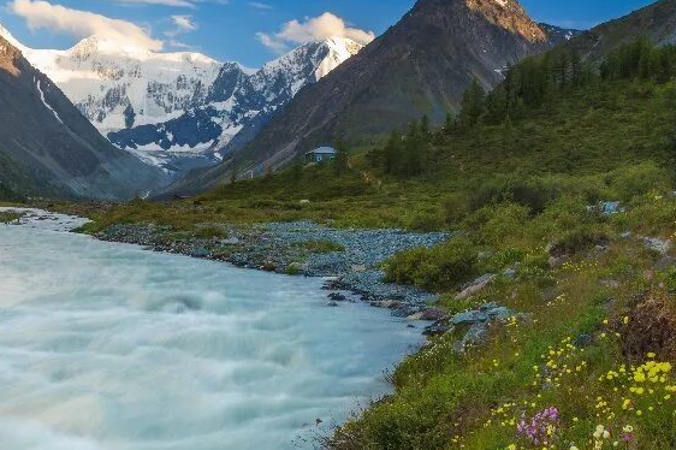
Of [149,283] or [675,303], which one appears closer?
[675,303]

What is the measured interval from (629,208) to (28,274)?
27238 mm

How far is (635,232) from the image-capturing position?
877 inches

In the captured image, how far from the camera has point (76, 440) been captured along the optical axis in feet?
38.2

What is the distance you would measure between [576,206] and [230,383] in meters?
25.5

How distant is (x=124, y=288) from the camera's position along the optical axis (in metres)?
28.0

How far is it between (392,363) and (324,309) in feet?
23.0

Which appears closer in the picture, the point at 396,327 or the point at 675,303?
the point at 675,303

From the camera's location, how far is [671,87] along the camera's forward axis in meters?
55.8

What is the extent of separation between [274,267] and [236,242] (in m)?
11.7

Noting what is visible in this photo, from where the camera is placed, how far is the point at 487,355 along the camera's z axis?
41.1ft

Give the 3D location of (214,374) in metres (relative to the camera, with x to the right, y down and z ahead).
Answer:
(-3.02, 3.64, 15.93)

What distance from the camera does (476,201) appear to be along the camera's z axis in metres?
46.2

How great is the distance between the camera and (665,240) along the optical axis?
63.6ft

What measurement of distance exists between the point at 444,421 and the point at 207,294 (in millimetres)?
18012

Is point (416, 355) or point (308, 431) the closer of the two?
point (308, 431)

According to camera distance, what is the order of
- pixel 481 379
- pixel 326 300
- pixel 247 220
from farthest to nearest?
pixel 247 220, pixel 326 300, pixel 481 379

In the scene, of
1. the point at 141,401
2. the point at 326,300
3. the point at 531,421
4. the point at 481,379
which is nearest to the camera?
the point at 531,421

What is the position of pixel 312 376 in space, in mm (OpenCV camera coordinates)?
(-651, 3574, 15751)

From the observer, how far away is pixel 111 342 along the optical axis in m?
18.4

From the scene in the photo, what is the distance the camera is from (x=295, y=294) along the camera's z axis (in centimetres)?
2676

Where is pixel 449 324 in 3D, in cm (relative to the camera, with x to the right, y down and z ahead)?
(285, 263, 1803)

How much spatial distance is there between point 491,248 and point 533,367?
19389mm
